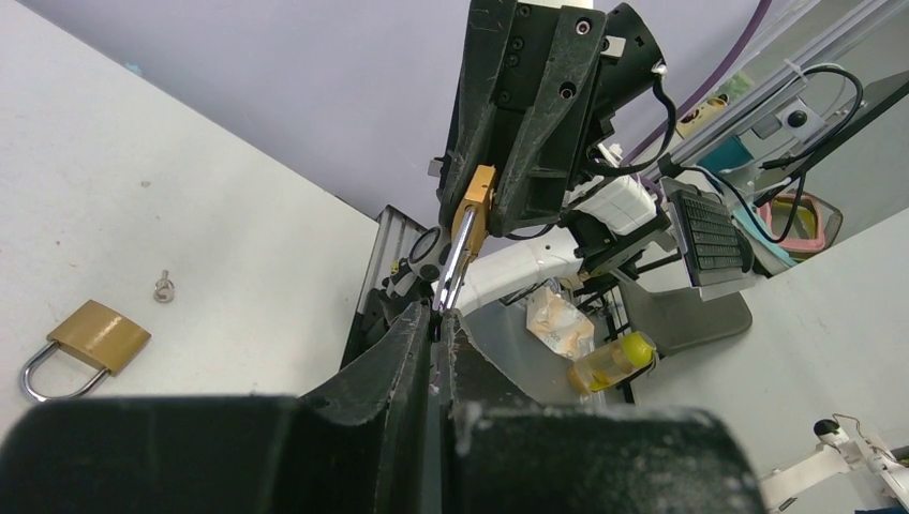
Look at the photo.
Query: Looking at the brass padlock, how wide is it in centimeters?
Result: For the brass padlock, the width is 6.1 cm.
